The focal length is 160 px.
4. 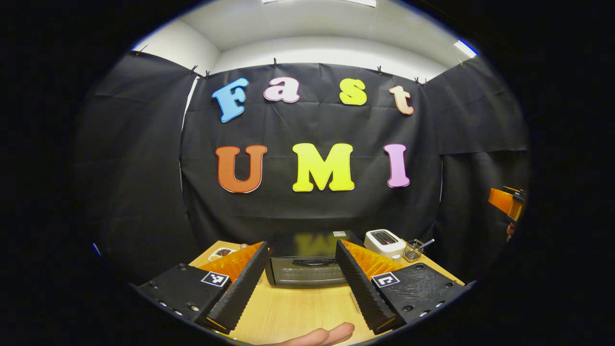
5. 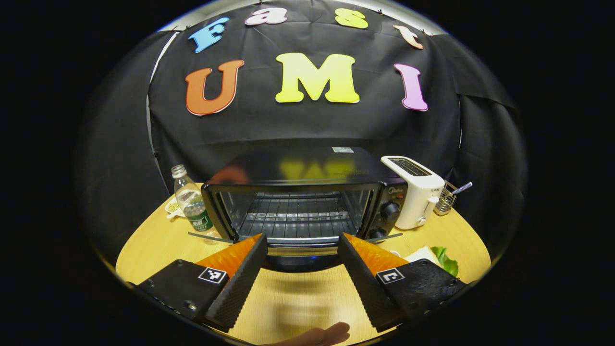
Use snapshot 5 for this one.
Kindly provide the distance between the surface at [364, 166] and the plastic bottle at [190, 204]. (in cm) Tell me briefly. Approximately 33.4cm.
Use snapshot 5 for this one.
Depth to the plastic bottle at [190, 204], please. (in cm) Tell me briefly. It's about 23.1cm away.
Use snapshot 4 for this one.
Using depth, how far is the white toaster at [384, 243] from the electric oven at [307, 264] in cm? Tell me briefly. Just about 31.7cm.
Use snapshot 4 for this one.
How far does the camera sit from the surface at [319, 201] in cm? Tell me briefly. Roughly 79.5cm.
